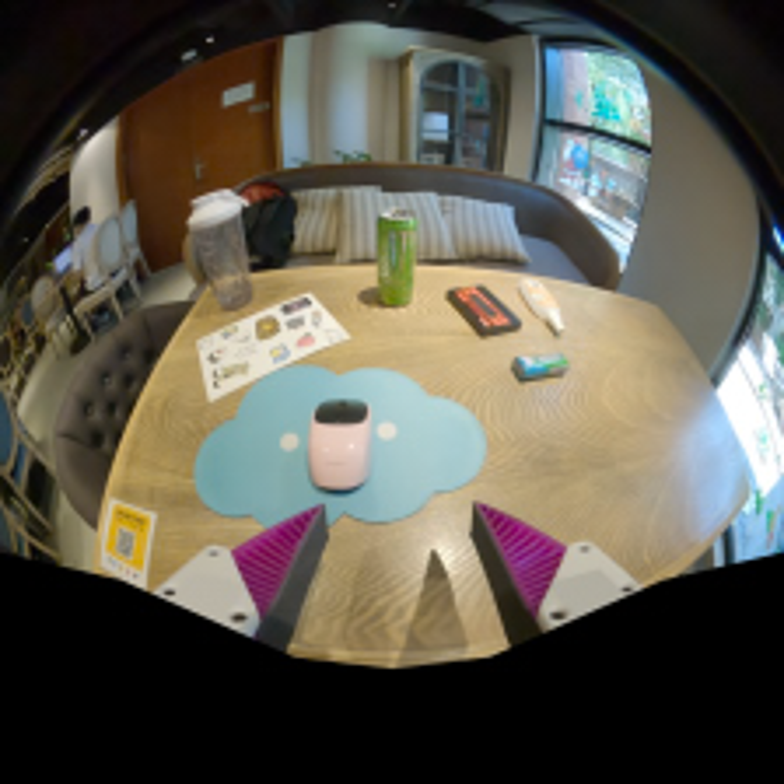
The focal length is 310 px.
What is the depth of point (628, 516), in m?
0.241
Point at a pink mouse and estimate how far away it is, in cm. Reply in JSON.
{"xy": [337, 446], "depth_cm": 27.3}
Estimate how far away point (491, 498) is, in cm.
27.1
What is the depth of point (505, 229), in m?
1.114
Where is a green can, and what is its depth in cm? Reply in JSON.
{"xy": [397, 225], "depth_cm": 37.6}
